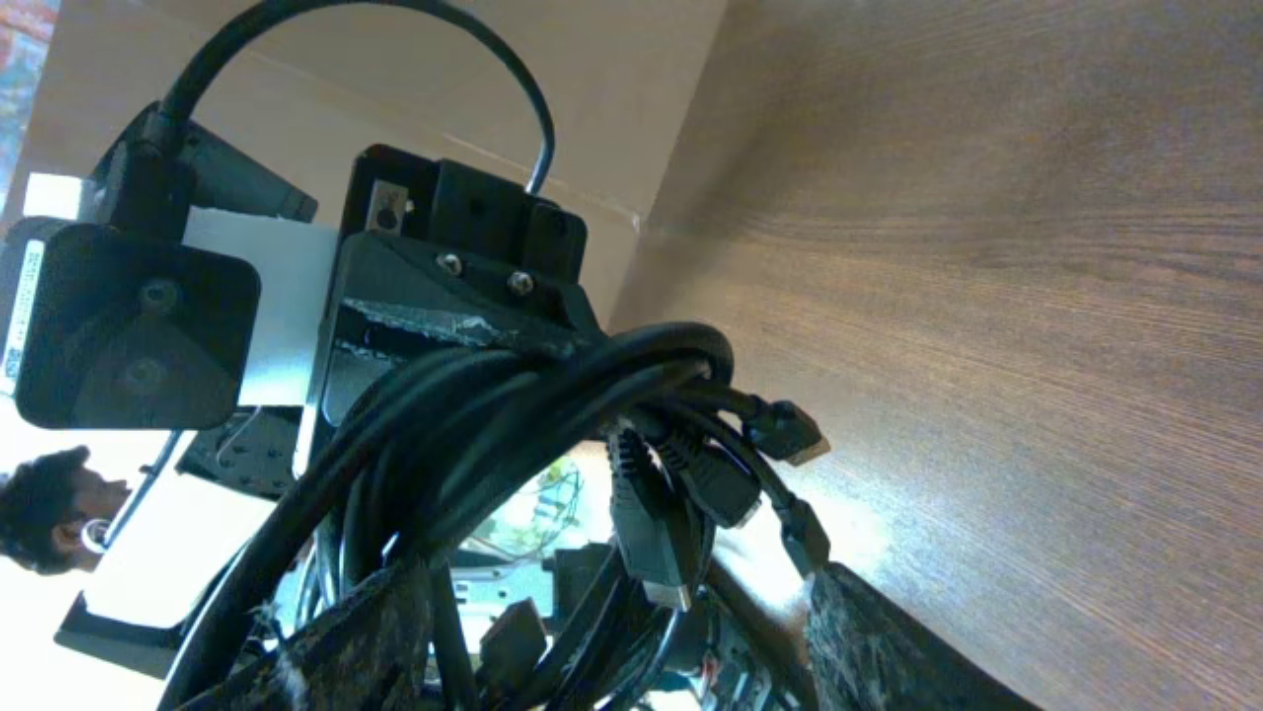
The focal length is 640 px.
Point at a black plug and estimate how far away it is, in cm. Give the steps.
Pixel: (782, 431)
Edge pixels: (766, 454), (807, 413)
Span in pixels = √((807 − 766)² + (454 − 413)²) = 58 px
Physical span ≈ 1.5 cm
Distance = focal length × physical span / span in pixels = 640 × 1.5 / 58 = 16.6 cm
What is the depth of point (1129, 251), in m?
0.35
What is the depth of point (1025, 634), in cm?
33.9
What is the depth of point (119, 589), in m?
0.36
